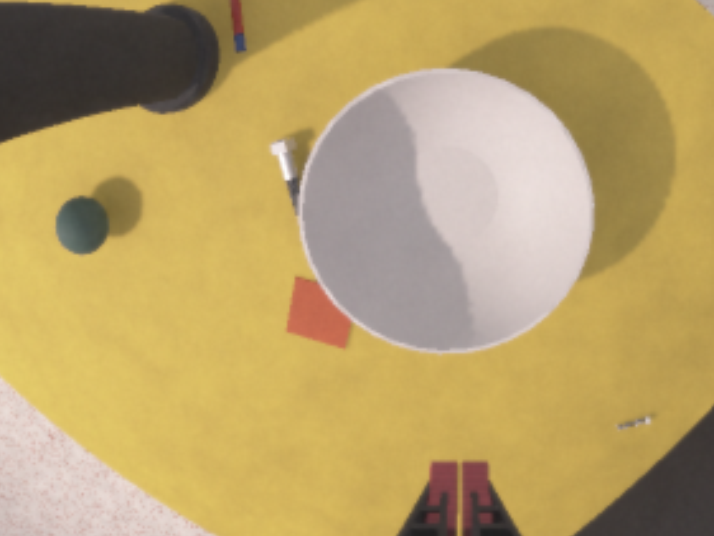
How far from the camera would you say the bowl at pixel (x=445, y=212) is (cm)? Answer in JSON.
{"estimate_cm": 39.6}
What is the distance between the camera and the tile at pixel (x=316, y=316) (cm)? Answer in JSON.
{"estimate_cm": 45.2}
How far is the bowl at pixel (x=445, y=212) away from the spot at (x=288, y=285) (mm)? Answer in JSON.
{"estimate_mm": 150}
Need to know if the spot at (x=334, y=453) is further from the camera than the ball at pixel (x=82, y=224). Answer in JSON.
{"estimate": true}
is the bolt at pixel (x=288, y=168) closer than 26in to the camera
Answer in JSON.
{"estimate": true}
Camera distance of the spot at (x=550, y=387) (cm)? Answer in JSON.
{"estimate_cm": 44.2}
